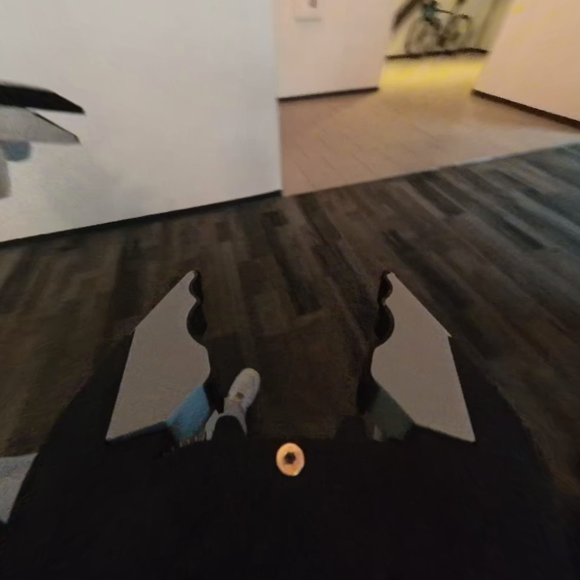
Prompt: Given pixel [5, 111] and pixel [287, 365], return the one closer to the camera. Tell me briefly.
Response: Of pixel [287, 365] and pixel [5, 111], the one nearer the lens is pixel [5, 111].

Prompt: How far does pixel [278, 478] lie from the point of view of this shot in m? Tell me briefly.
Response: Pixel [278, 478] has a depth from the camera of 0.05 metres.

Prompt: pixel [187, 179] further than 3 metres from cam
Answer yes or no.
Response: no

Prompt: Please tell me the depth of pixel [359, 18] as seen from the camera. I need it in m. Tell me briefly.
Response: Pixel [359, 18] sits 3.42 metres from the camera.

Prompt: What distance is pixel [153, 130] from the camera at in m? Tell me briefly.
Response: The distance between the lens and pixel [153, 130] is 1.49 metres.

